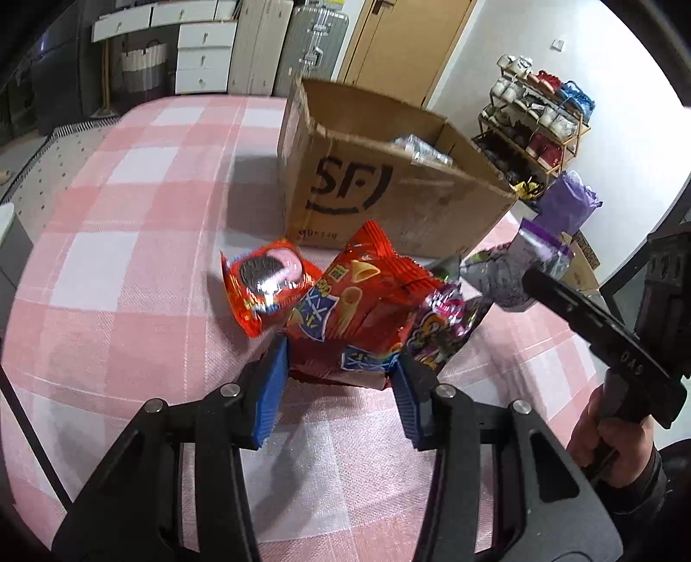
<question>The cardboard box at (402, 195) is how far from the camera, in cm? Roughly is fine. Reply in plain English.</question>
<answer>The cardboard box at (402, 195) has a depth from the camera of 19 cm.</answer>
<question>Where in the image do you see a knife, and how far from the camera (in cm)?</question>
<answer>No knife in view, so I can't say.</answer>
<question>Is a cookie pack in the frame?</question>
<answer>Yes</answer>
<question>Locate a checked tablecloth and estimate the distance from the camera (cm).</question>
<answer>(130, 242), 18 cm</answer>
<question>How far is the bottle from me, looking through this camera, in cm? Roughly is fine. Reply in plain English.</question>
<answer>I can't tell, because I don't see any bottle.</answer>
<question>Where in the image can you see the red chip bag?</question>
<answer>(354, 311)</answer>
